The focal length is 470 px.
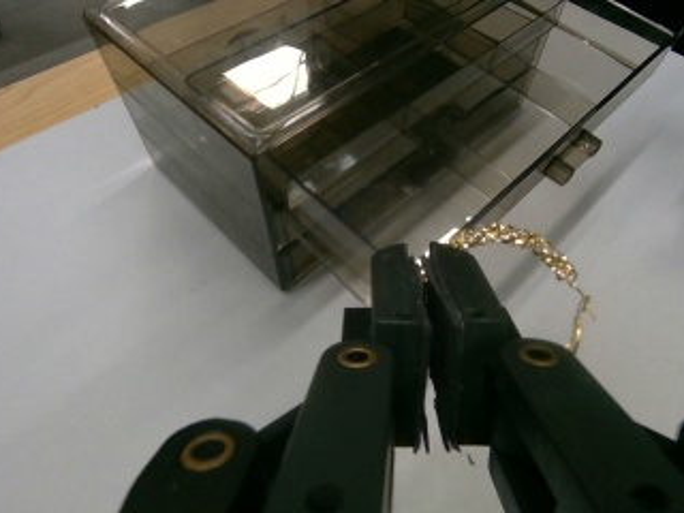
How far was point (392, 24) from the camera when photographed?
0.745ft

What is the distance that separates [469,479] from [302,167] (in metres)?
0.158

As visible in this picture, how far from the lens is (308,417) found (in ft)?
0.198

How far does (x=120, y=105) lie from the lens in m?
0.341

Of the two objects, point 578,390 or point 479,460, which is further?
point 479,460

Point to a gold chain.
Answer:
(541, 246)

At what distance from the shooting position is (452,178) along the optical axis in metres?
0.307

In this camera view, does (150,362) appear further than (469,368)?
Yes

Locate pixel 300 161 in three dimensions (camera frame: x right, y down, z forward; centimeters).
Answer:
(-1.7, -3.9, 19.1)

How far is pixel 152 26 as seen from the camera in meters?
0.217

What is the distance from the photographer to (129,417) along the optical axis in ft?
0.737

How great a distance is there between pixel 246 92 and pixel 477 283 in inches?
5.68

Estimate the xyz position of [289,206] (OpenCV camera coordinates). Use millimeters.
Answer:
(-21, -20, 189)

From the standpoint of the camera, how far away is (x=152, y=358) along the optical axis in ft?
0.788

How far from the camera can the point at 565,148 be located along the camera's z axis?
20.1cm

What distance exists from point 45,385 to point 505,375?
0.239 m

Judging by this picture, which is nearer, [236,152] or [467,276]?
[467,276]

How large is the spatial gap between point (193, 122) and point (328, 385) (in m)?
0.162
